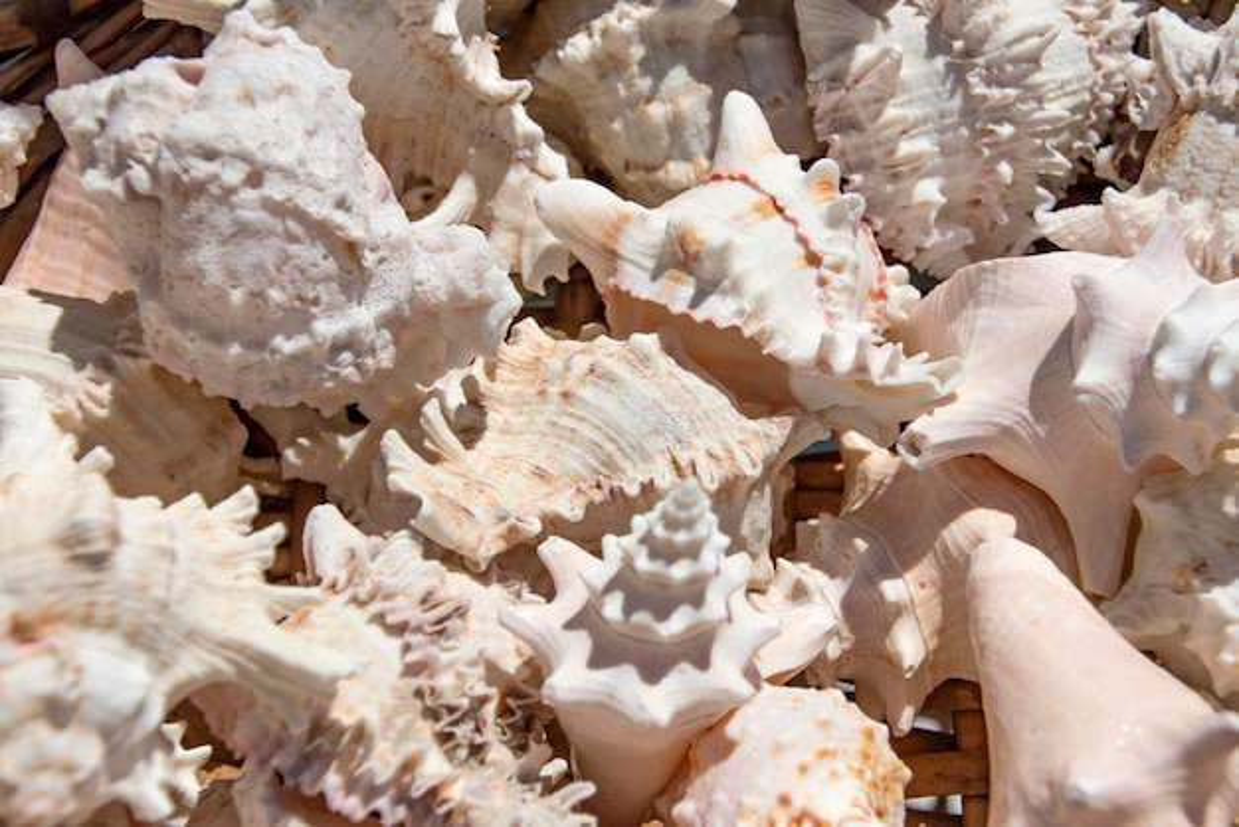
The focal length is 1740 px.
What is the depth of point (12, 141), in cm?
41.3
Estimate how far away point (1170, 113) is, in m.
0.459
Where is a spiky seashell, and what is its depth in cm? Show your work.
Pixel: (274, 230)
Edges: (99, 80), (440, 372)
Size in pixels = √((440 − 99)² + (372 − 80)²) = 449 px
True size ≈ 9.5 cm
Distance = focal length × true size / size in pixels = 1740 × 9.5 / 449 = 36.8 cm
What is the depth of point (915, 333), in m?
0.453
